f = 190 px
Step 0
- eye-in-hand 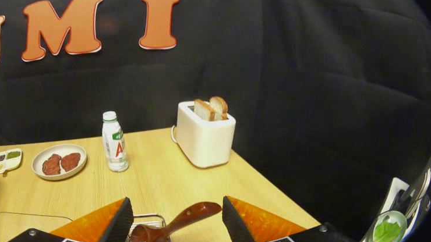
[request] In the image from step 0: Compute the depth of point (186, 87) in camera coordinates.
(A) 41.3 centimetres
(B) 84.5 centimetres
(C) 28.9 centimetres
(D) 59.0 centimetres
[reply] B
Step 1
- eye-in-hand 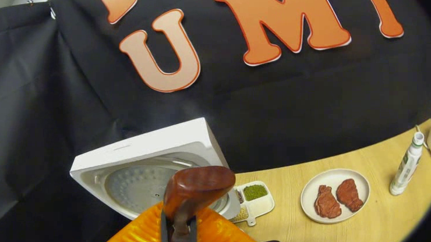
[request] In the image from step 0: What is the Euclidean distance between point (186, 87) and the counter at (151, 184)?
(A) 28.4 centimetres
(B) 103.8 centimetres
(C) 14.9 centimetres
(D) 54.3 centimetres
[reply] D
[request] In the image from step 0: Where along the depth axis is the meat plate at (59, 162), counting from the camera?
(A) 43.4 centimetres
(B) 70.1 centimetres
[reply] A
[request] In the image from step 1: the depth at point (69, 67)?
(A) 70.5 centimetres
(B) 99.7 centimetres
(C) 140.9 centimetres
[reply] A
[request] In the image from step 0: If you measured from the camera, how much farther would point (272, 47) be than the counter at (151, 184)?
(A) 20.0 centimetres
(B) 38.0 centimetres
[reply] B
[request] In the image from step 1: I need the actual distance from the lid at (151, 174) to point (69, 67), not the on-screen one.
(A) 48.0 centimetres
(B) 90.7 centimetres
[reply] B
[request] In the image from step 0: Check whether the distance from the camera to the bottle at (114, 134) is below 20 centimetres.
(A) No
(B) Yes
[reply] A
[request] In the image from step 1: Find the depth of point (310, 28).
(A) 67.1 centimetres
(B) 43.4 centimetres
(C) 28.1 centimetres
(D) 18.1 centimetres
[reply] B
